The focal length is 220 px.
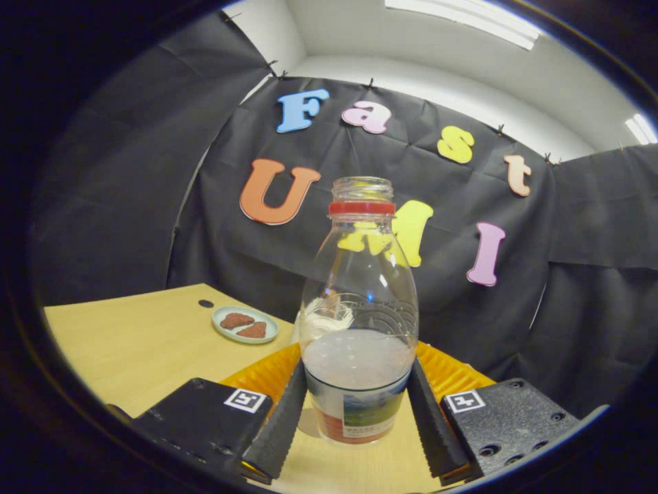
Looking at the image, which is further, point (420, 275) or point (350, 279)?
point (420, 275)

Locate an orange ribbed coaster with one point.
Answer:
[454, 376]

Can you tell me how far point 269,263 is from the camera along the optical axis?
0.831 metres

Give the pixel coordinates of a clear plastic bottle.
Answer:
(358,323)

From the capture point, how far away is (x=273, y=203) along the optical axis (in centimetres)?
86.9

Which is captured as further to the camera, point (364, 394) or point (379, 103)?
point (379, 103)

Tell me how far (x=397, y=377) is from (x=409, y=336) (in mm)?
25

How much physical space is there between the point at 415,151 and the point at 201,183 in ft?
3.193

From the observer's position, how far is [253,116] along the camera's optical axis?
93.3 cm

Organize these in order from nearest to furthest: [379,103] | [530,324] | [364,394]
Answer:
1. [364,394]
2. [530,324]
3. [379,103]

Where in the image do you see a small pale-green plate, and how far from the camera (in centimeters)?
[246,324], 60.0 centimeters

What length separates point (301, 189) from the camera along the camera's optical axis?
2.848 ft

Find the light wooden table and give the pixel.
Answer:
(139, 349)

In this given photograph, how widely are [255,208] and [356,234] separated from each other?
85.0 centimetres

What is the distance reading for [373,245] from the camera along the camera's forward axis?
0.319ft

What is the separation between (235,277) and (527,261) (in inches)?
50.41

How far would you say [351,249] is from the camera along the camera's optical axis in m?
0.098

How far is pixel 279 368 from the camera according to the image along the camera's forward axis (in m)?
0.104

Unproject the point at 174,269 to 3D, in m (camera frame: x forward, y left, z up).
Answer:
(0.880, 0.742, -0.113)

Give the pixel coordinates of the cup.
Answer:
(297, 329)

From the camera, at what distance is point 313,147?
901mm

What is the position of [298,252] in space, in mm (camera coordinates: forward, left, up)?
(827, 114, -24)
